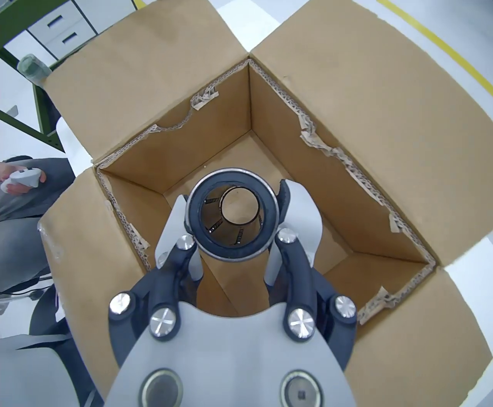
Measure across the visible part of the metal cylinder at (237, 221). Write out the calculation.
Physical span: about 4.9 cm
Edge pixels: (204, 177), (261, 252)
Apparent span = sqrt((261 - 204)^2 + (252 - 177)^2) = 94 px
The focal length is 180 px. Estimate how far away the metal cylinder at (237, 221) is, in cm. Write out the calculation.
Distance = focal length * physical span / apparent span = 180 * 4.9 / 94 = 9.4 cm
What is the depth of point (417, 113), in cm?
15.8
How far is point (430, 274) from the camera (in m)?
0.150
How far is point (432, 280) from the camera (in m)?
0.149
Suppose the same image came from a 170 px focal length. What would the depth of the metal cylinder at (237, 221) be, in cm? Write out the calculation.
Distance = focal length * physical span / apparent span = 170 * 4.9 / 94 = 8.9 cm
